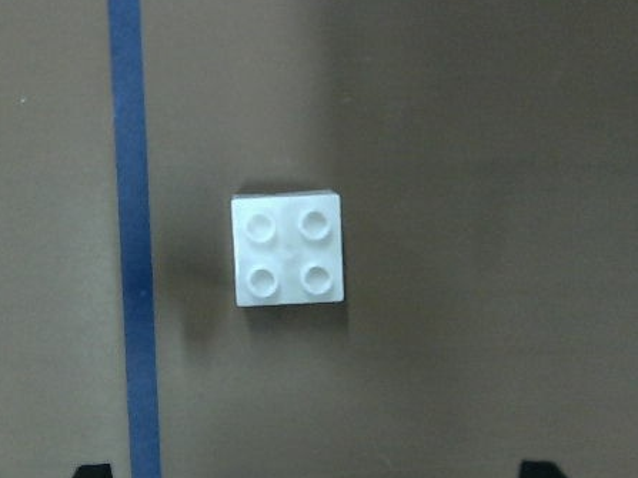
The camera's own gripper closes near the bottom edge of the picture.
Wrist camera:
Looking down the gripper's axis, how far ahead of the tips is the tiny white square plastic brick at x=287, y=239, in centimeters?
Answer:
roughly 3.3 cm
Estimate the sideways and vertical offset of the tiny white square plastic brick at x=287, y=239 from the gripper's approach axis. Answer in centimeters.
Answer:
left: 0.7 cm; up: 5.3 cm
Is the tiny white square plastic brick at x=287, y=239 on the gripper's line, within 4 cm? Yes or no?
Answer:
no
